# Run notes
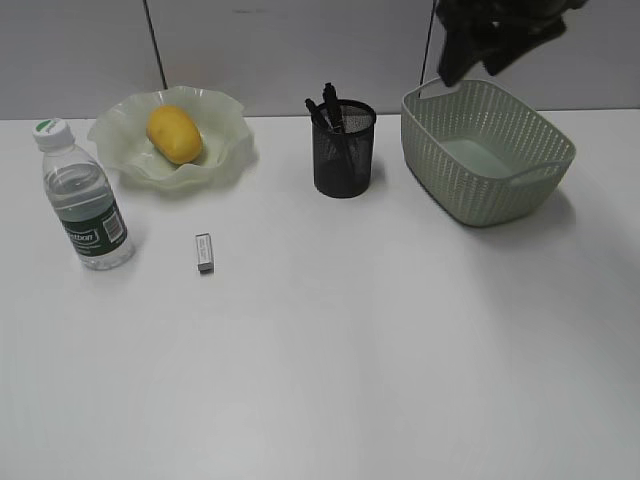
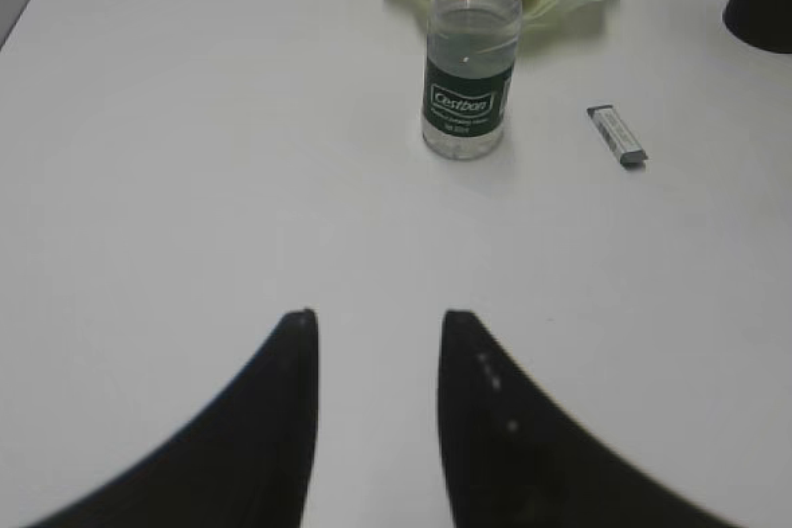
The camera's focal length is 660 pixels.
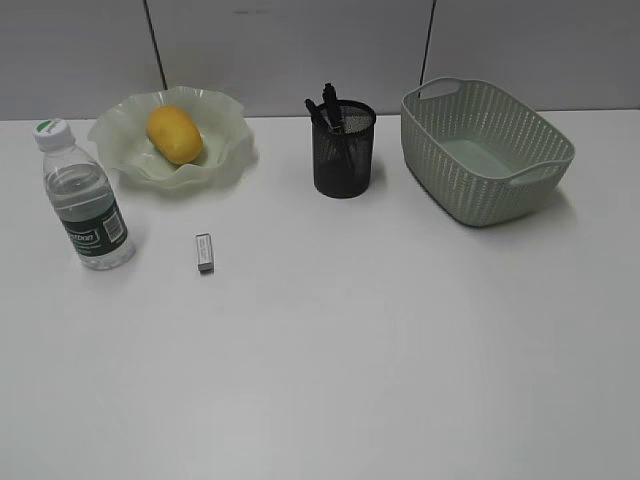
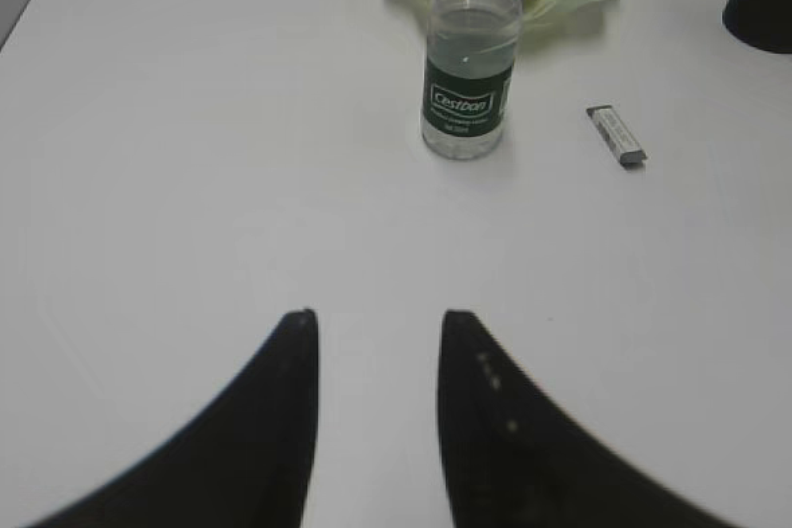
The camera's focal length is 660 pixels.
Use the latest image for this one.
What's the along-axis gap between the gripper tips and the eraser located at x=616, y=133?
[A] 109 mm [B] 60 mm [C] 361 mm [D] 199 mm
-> [C]
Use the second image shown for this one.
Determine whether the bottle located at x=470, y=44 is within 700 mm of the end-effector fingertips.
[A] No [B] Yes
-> [B]
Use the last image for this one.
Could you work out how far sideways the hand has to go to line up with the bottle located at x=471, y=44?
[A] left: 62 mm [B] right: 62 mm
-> [B]
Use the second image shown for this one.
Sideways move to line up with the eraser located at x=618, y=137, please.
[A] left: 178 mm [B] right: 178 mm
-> [B]
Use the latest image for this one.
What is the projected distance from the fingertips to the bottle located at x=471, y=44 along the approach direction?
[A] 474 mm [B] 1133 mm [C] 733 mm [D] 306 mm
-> [D]
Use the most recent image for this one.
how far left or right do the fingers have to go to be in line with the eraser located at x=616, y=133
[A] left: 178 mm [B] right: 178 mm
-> [B]
